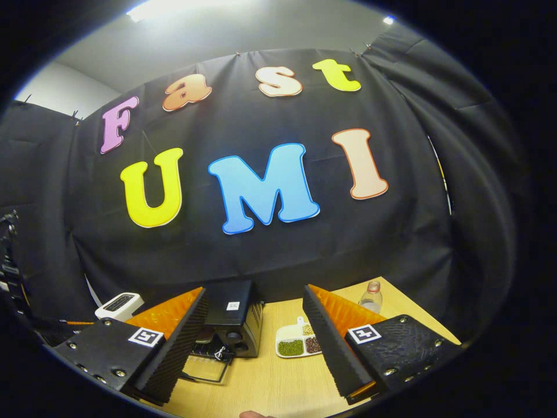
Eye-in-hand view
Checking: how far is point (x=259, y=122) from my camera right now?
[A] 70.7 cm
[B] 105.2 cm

[A] 70.7 cm

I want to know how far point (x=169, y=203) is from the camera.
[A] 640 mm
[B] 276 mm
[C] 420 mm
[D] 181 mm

[A] 640 mm

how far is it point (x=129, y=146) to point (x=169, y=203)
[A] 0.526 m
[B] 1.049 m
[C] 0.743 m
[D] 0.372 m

[D] 0.372 m

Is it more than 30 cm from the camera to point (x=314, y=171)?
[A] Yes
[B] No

[A] Yes

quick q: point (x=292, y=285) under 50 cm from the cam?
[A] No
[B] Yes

[A] No

